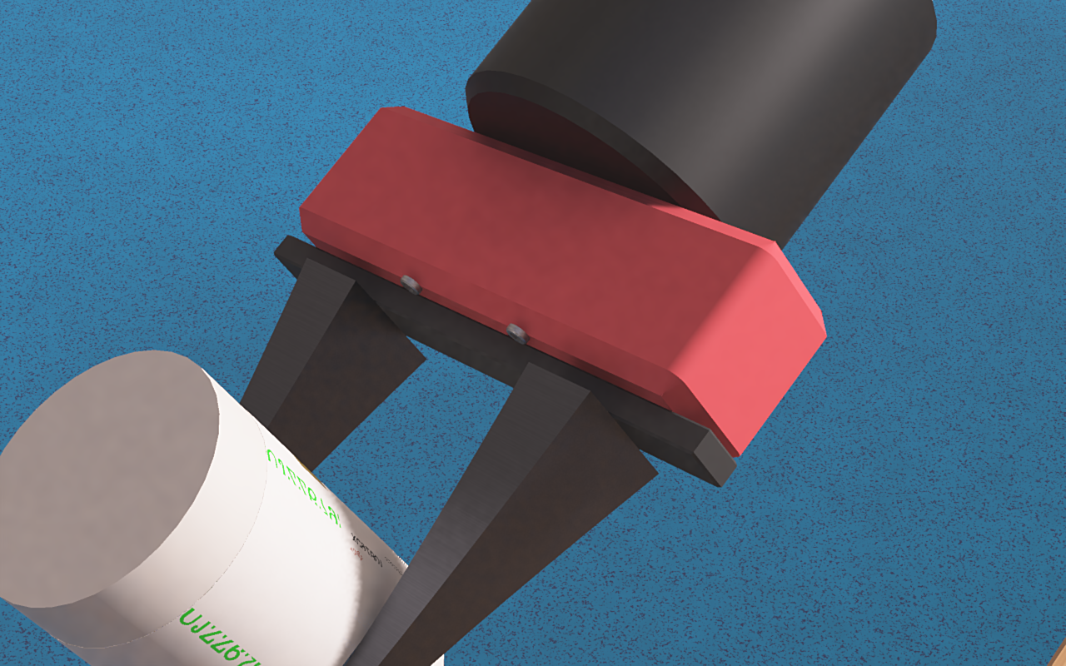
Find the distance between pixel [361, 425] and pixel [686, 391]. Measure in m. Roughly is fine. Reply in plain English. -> Approximately 2.0 m.
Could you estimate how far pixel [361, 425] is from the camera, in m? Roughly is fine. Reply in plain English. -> About 2.4 m.
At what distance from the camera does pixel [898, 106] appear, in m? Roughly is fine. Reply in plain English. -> 3.0 m.
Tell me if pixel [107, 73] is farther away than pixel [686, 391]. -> Yes.
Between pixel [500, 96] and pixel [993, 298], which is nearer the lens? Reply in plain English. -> Pixel [500, 96] is nearer the lens.
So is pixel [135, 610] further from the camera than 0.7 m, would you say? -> No.
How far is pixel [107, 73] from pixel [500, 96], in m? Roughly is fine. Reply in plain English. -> It comes to 2.6 m.
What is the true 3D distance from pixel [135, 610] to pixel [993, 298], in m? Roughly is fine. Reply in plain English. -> Approximately 2.3 m.
